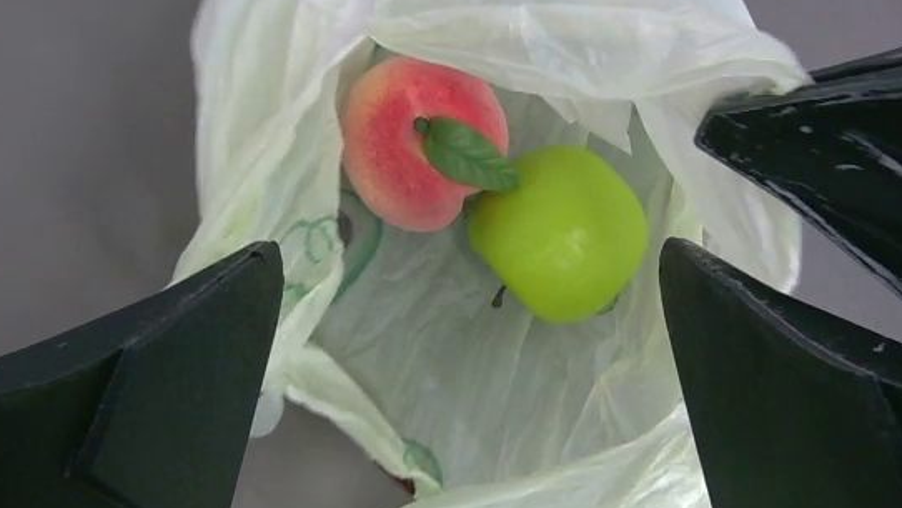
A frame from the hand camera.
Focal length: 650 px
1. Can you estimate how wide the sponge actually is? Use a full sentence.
I'd need a view that shows the sponge, and this one doesn't.
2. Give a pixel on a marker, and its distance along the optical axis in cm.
No marker in view, so I can't say.
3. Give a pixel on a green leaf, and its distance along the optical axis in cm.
column 468, row 154, 26.7 cm
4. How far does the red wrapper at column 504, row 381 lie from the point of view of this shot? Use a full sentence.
I'd need a view that shows the red wrapper, and this one doesn't.
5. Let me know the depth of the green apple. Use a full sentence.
In this image, the depth of the green apple is roughly 26.7 cm.
